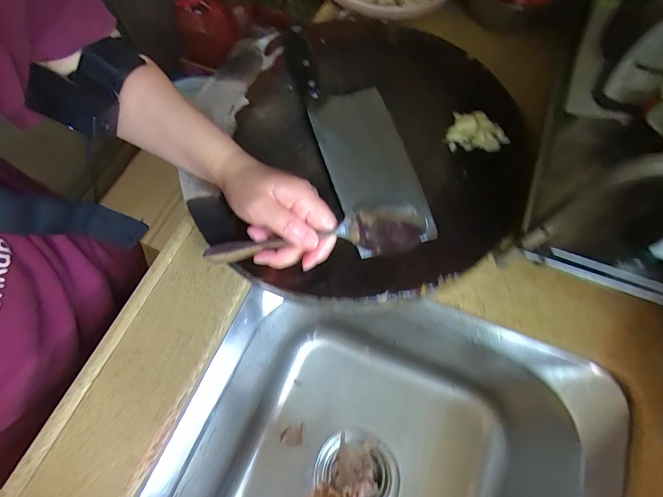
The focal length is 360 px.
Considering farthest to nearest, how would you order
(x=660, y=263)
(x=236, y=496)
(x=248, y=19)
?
1. (x=248, y=19)
2. (x=236, y=496)
3. (x=660, y=263)

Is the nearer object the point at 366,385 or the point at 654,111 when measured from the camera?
the point at 654,111

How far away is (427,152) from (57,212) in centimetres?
34.1

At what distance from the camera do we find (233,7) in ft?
4.210

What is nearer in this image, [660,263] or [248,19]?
[660,263]

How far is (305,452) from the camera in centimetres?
47.7

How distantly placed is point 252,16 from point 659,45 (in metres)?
1.257

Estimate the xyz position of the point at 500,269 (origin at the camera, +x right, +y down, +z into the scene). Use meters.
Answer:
(0.168, 0.021, 0.353)

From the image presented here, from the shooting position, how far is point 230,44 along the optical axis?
4.110 feet

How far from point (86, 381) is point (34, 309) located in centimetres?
7.8

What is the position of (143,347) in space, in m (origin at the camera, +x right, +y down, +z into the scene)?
(-0.177, 0.094, 0.334)

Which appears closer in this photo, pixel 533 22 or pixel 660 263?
pixel 660 263

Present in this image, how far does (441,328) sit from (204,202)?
0.274 meters

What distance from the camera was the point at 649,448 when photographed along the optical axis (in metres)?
0.290

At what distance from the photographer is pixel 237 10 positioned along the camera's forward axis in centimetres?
128.0

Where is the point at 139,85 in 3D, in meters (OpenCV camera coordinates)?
(-0.157, -0.133, 0.291)

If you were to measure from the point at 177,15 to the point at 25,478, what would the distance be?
1.367 meters

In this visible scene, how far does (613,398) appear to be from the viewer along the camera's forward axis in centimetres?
31.4

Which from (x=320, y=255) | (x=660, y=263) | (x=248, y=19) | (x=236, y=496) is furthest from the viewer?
(x=248, y=19)

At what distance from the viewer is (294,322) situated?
45.5 centimetres

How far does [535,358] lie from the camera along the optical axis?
0.342m

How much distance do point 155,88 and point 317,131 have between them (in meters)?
0.151

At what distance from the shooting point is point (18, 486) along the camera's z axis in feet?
0.951
